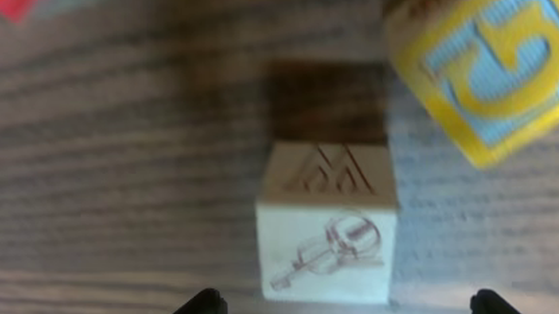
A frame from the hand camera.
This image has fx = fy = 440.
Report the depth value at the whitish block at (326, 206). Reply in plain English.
The z-distance from the camera to the whitish block at (326, 206) is 3.6 in.
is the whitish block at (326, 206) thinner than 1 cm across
no
